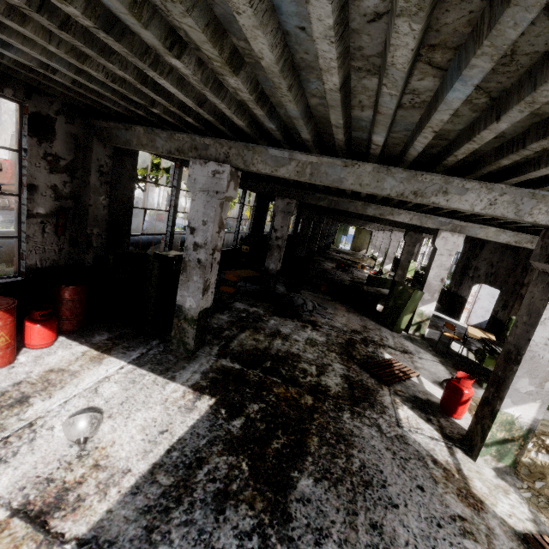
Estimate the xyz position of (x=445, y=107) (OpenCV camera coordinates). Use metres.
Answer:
(1.54, -1.50, 2.46)

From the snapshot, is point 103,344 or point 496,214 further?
point 103,344

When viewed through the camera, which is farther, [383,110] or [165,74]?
[165,74]

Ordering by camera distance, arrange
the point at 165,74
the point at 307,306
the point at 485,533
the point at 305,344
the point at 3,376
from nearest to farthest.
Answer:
1. the point at 165,74
2. the point at 485,533
3. the point at 3,376
4. the point at 305,344
5. the point at 307,306

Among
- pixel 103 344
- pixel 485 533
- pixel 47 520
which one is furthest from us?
pixel 103 344

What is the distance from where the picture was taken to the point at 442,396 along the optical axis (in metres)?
5.90

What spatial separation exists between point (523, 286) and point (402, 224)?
6.82m

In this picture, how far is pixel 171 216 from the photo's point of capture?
9203 mm

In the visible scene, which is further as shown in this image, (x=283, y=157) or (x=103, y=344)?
(x=103, y=344)

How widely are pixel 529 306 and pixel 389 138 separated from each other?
135 inches

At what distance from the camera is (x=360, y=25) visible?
6.35 feet

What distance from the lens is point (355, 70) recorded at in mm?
2500

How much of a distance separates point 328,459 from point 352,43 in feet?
16.1

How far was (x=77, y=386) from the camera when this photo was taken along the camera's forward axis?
4.35 metres

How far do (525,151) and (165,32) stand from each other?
12.6ft

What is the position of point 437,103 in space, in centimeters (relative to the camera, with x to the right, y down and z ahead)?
(149, -157, 252)

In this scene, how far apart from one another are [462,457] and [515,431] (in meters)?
0.92

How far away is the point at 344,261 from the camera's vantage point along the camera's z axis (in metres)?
28.8

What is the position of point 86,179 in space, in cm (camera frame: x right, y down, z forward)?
(-406, -204, 592)

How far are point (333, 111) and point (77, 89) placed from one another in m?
4.21

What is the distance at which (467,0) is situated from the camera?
1.57 meters

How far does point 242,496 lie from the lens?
3252 mm

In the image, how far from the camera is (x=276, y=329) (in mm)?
8109
